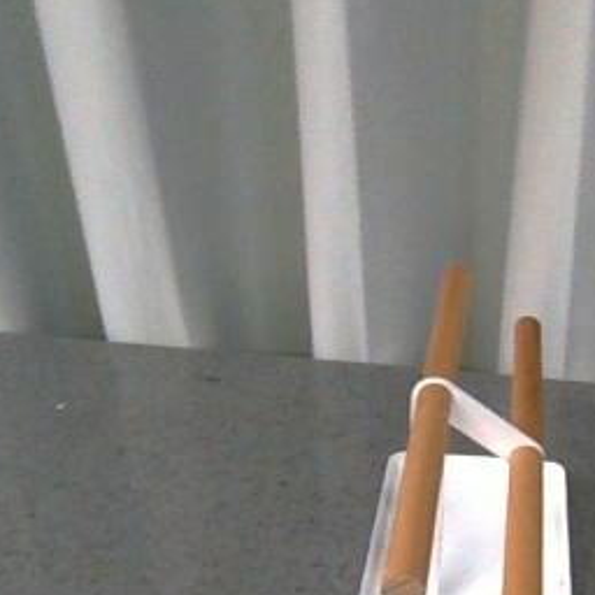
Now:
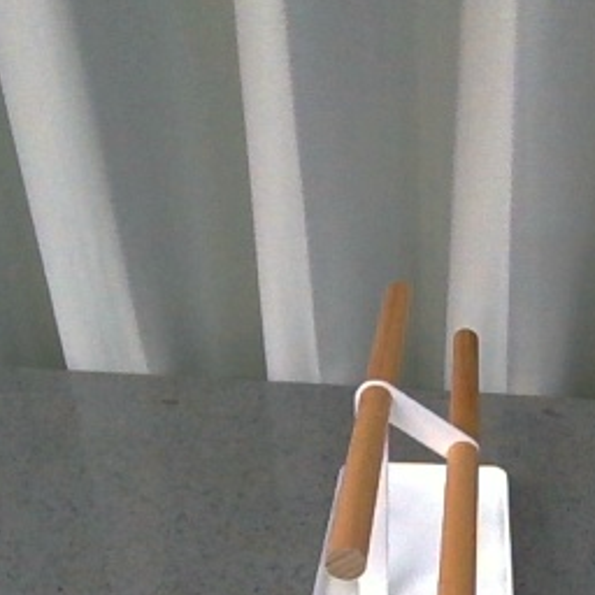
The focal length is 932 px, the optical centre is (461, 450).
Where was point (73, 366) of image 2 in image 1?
[112, 336]
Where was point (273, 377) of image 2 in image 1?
[319, 355]
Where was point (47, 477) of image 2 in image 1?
[84, 458]
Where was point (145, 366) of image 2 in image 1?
[186, 338]
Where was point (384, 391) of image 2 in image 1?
[444, 390]
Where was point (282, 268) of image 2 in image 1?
[332, 242]
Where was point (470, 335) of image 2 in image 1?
[533, 325]
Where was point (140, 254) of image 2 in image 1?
[184, 223]
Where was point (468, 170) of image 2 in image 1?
[533, 143]
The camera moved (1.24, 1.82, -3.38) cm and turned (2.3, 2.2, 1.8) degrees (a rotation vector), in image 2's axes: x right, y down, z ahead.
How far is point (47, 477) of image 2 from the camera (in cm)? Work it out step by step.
Match in image 1: (84, 458)
Lens distortion: small
With the camera's turn undone = (84, 458) rotated by (-2.3, -2.2, -1.8) degrees = (42, 509)
Disparity in y = 509 - 477 = 32 px
Pixels from centre = 509 - 450 = 59 px
Depth = (focal length * move down - pixels from centre * move ahead) / disparity = (932 * 1.82 - 59 * (-3.38)) / 32 = (1696.24 - (-199.42)) / 32 = 1895.66 / 32 = 59.2 cm
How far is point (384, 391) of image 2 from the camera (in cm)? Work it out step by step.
Match in image 1: (444, 390)
Lens distortion: small
With the camera's turn undone = (444, 390) rotated by (-2.3, -2.2, -1.8) degrees = (407, 429)
Disparity in y = 429 - 391 = 38 px
Pixels from centre = 429 - 450 = -21 px
Depth = (focal length * move down - pixels from centre * move ahead) / disparity = (932 * 1.82 - (-21) * (-3.38)) / 38 = (1696.24 - 70.98) / 38 = 1625.26 / 38 = 42.8 cm
